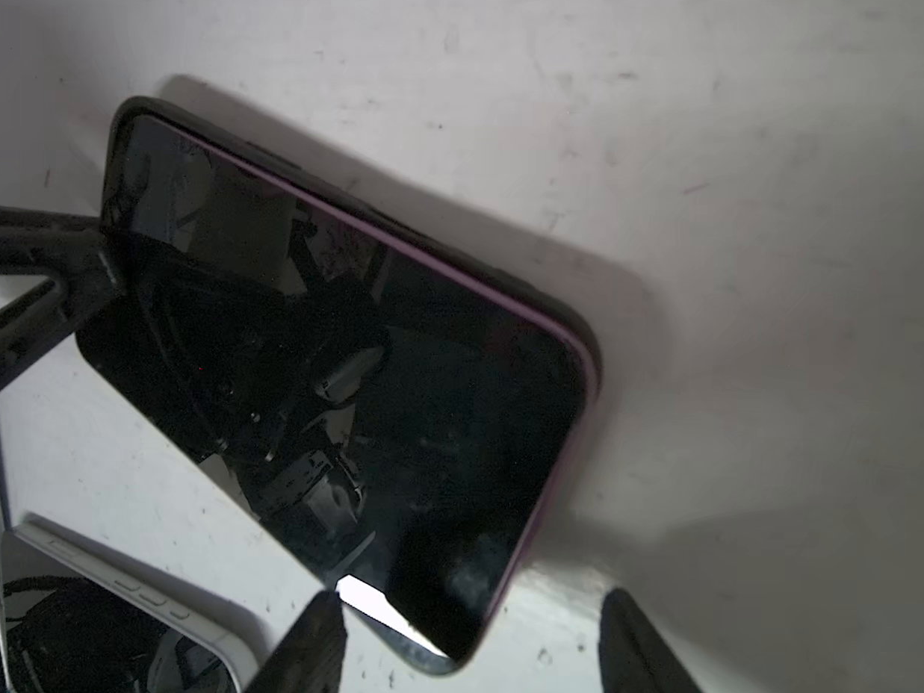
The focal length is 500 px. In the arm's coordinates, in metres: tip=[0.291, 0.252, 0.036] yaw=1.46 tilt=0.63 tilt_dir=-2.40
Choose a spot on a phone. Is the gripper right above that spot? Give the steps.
Phone: pixel (377, 383)
Going straight down, the gripper lands at: (495, 581)
Gap right in the image ≈ -0.027 m
Gap up in the image ≈ 0.038 m
Image right, in the arm's axes = (cos(yaw), sin(yaw)) = (cos(1.46), sin(1.46)) = (0.111, 0.994)
Image up, in the arm's axes = (-sin(yaw), cos(yaw)) = (-0.994, 0.111)
Move = gap right × image right + gap up × image up = -0.027 × (0.111, 0.994) + 0.038 × (-0.994, 0.111) = (-0.041, -0.023) m
New position = tip + move = (0.291, 0.252) + (-0.041, -0.023) = (0.250, 0.229) m
Distance to move = √((-0.041)² + (-0.023)²) = 0.047 m
Lined up (within 0.02 m)? 0.047 ≥ 0.02, so no
